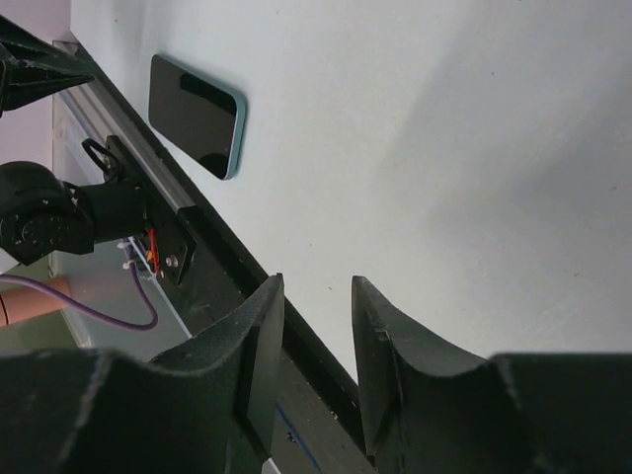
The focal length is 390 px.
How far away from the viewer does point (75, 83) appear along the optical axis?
33.6 centimetres

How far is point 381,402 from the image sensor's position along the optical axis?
0.244 ft

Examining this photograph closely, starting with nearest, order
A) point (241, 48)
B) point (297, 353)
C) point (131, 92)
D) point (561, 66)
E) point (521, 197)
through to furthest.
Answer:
1. point (561, 66)
2. point (521, 197)
3. point (241, 48)
4. point (297, 353)
5. point (131, 92)

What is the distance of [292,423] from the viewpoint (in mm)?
339

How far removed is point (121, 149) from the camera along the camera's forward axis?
0.453 metres

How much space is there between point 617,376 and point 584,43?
171mm

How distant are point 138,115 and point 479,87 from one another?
1.234 feet

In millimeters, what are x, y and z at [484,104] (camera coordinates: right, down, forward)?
(78, -65, 184)

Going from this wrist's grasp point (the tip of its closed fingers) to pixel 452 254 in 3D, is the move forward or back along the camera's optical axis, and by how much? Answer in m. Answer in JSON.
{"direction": "forward", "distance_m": 0.061}

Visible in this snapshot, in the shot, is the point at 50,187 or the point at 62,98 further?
the point at 62,98

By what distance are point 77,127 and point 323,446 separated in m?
0.536

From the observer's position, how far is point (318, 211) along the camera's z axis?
27.1 centimetres

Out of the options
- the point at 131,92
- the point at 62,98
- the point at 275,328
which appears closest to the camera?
the point at 275,328

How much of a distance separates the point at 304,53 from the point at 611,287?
0.701 ft

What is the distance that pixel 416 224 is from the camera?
22.2cm

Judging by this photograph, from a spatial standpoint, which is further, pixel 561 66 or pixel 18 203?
pixel 18 203

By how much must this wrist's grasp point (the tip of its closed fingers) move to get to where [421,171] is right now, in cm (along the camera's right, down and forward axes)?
(5.7, -5.4, 6.3)

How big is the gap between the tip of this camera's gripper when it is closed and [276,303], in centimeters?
3.1

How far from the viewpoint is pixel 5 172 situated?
1.154 ft

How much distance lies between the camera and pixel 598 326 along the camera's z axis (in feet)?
0.559

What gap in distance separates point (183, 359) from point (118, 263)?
548 mm

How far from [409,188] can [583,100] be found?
9.0cm

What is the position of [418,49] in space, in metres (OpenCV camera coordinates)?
(0.051, -0.099, 0.199)

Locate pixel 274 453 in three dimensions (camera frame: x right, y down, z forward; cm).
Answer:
(-4.5, 20.6, 36.9)

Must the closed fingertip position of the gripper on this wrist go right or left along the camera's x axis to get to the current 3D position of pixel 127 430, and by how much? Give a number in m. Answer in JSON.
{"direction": "left", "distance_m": 0.017}

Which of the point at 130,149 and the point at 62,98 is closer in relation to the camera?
the point at 130,149

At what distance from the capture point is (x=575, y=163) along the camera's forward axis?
0.164 metres
